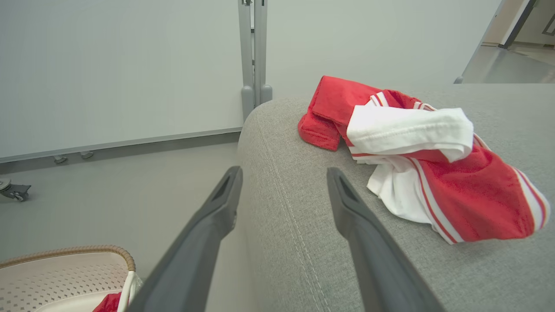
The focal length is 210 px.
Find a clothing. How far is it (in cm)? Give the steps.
Location: (442, 181)
Edge pixels: (386, 207), (464, 114)
Size in pixels = √((464 - 386)² + (207 - 114)²) = 121 px
Real size ≈ 10.1 cm
Distance = focal length × real size / size in pixels = 210 × 10.1 / 121 = 17.5 cm
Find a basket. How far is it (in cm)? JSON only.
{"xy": [60, 281], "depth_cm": 37.9}
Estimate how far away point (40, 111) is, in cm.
57.7
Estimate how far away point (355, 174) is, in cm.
24.0
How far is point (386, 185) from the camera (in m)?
0.217
